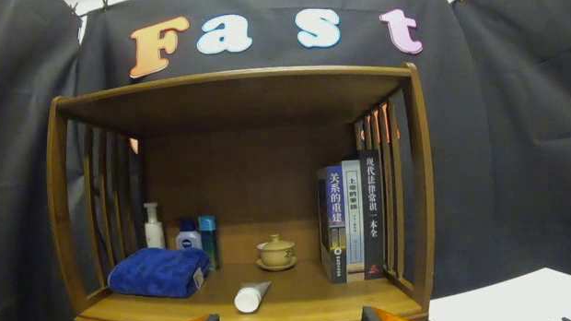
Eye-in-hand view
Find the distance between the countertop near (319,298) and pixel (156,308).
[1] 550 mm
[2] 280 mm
[2]
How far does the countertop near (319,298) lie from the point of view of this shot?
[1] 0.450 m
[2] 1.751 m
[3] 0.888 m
[1]
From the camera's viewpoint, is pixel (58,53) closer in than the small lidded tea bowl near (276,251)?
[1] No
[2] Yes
[1]
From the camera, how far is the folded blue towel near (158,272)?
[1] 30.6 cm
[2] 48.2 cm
[2]
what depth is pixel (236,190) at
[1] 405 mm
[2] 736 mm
[2]
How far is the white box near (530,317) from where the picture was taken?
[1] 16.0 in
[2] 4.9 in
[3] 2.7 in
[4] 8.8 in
[1]
